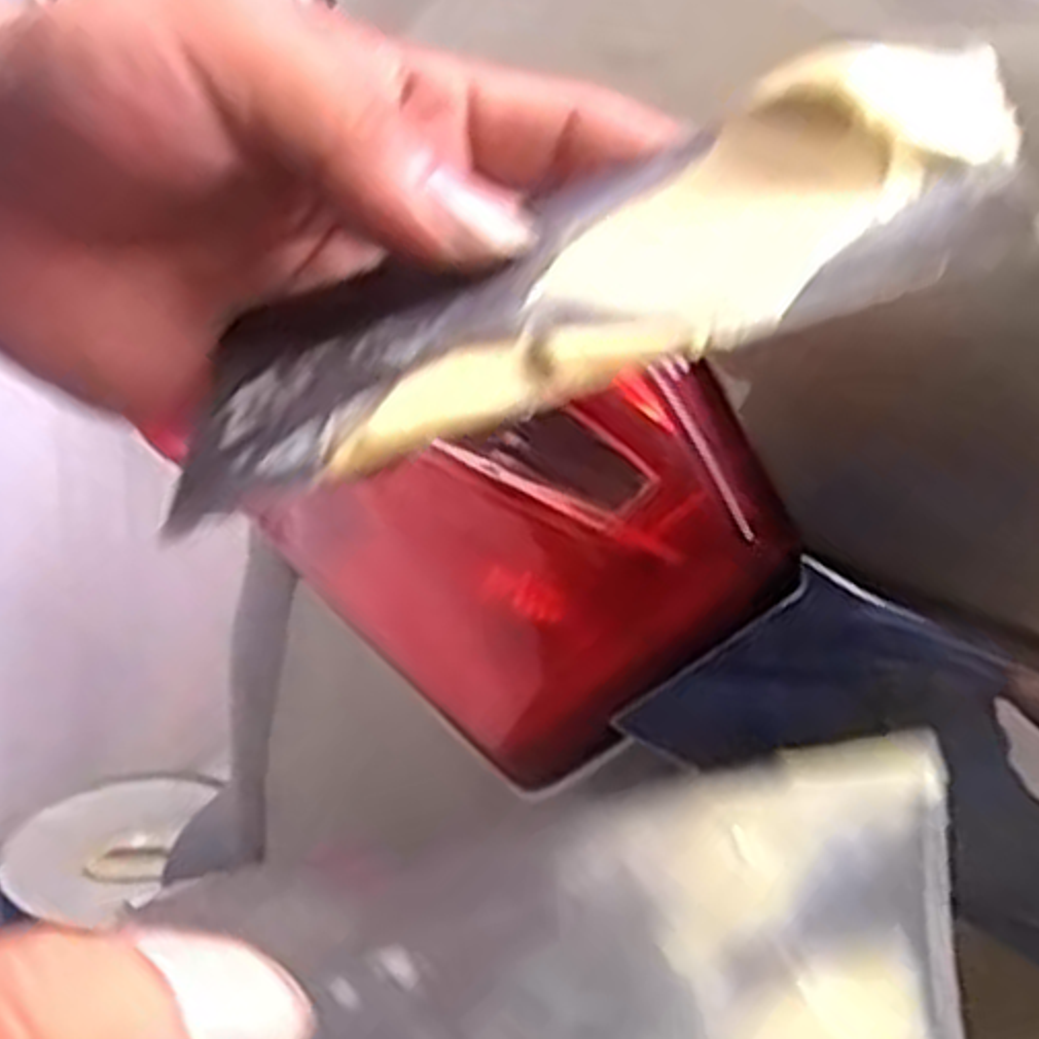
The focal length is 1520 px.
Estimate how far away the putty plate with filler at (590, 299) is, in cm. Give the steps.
Opposite edges: (210, 390), (1023, 128)
Actual size: about 13.0 cm
Size in the image = sqrt((1023 - 210)^2 + (390 - 128)^2) = 854 px
Depth = focal length * actual size / size in the image = 1520 * 13.0 / 854 = 23.1 cm
